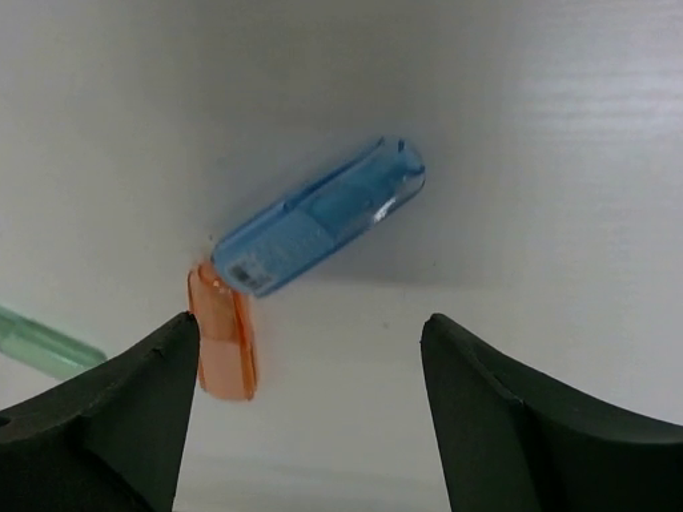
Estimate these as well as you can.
**When you look at this picture and think about how far things are from the camera, which would you say is nearer, the point at [131, 510] or the point at [270, 341]?**
The point at [131, 510].

**Is it more than 0.1 m from the camera to the point at [437, 13]? Reply YES or NO.**
YES.

**Work out how far the point at [437, 13] is from the point at [455, 287].**
0.096 m.

